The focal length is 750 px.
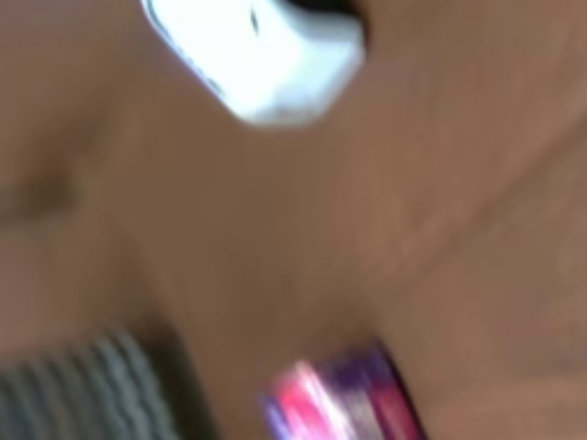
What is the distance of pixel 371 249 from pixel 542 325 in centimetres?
14.7

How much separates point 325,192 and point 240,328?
228 mm

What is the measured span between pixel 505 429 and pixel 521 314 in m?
0.081

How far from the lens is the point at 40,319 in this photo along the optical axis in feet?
3.705

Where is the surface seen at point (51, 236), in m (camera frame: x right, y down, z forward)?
(-0.354, 0.024, 1.174)

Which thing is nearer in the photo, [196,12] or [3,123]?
[196,12]

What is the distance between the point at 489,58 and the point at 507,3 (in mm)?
30

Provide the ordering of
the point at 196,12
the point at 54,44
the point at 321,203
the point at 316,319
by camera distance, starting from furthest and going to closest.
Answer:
the point at 54,44 > the point at 316,319 > the point at 321,203 > the point at 196,12

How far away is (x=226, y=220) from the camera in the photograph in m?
0.681

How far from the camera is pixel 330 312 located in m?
0.571

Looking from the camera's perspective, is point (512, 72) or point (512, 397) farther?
point (512, 397)

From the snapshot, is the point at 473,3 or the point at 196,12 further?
the point at 196,12

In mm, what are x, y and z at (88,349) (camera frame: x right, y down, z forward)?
(-207, 133, 807)

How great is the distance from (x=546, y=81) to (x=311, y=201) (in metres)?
0.238

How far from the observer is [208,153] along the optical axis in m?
0.680

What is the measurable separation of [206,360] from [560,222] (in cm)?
52.2

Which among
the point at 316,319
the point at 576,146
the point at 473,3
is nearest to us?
the point at 576,146

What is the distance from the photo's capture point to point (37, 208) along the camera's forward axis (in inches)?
45.95

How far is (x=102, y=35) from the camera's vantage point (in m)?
0.665

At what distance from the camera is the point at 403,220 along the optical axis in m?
0.468

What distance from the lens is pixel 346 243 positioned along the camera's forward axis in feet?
1.735

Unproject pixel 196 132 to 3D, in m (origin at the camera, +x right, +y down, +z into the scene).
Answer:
(-0.084, -0.078, 0.689)

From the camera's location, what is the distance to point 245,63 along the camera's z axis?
456 millimetres
